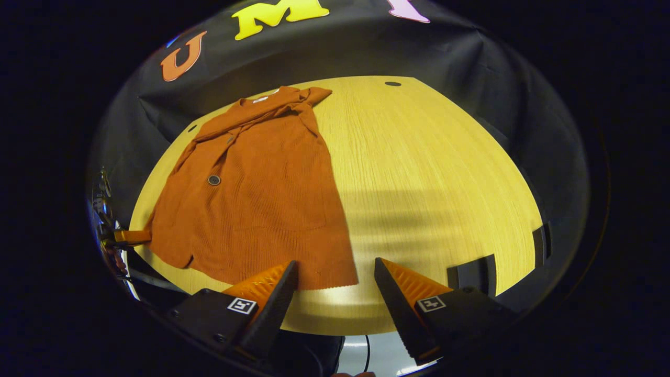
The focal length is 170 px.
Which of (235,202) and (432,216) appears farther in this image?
(235,202)

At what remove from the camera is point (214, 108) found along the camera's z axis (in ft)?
1.842

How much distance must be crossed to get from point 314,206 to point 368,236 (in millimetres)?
73

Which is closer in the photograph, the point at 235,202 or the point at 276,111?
the point at 235,202

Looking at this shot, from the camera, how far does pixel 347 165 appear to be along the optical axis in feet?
0.747

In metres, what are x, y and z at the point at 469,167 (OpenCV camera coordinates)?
(0.205, -0.044, 0.197)

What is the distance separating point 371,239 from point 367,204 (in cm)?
4.6

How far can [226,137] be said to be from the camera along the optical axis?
1.093 ft

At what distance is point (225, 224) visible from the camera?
7.38 inches

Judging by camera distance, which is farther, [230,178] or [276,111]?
[276,111]

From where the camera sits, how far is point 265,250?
0.166 metres

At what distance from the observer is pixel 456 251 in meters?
0.137

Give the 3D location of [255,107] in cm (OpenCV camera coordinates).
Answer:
(-23.3, -28.4, 39.2)

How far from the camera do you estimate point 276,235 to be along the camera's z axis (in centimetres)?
17.6

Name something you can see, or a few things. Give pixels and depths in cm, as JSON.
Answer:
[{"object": "garment", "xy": [257, 194], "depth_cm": 21.4}, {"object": "dark glossy button", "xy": [213, 180], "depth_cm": 24.0}, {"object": "smooth pale wood-grain table", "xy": [434, 178], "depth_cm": 19.5}]

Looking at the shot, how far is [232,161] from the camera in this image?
0.269 metres

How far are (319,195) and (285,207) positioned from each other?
4.5cm

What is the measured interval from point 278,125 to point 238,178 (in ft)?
0.549
